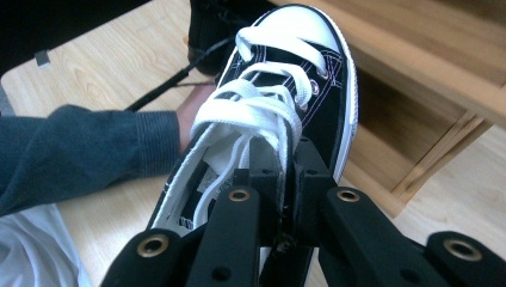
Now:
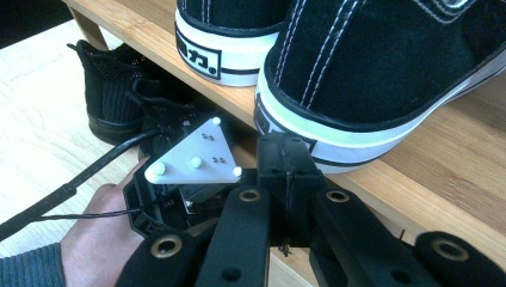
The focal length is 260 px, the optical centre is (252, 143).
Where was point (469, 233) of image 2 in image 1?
[426, 61]
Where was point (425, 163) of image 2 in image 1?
[413, 33]
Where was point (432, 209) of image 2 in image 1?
[406, 51]
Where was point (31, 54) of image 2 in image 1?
[148, 14]
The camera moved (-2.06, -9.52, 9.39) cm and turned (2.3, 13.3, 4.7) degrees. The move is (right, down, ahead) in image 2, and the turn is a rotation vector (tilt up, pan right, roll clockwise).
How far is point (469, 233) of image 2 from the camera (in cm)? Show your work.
Match in image 1: (426, 61)
Lens distortion: small
With the camera's turn undone = (426, 61) rotated by (-2.3, -13.3, -4.7) degrees = (342, 71)
Shift in y = 71 - 233 = -162 px
Pixels from centre = 71 - 143 = -72 px
Depth = (focal length × move down - pixels from centre × move ahead) / shift = (260 × (-9.52) - (-72) × 9.39) / (-162) = (-2475.2 - (-676.08)) / (-162) = -1799.12 / (-162) = 11.1 cm
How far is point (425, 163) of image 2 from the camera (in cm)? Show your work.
Match in image 1: (413, 33)
Lens distortion: small
With the camera's turn undone = (413, 33) rotated by (-2.3, -13.3, -4.7) degrees = (329, 46)
Shift in y = 46 - 163 = -117 px
Pixels from centre = 46 - 143 = -97 px
Depth = (focal length × move down - pixels from centre × move ahead) / shift = (260 × (-9.52) - (-97) × 9.39) / (-117) = (-2475.2 - (-910.83)) / (-117) = -1564.37 / (-117) = 13.4 cm
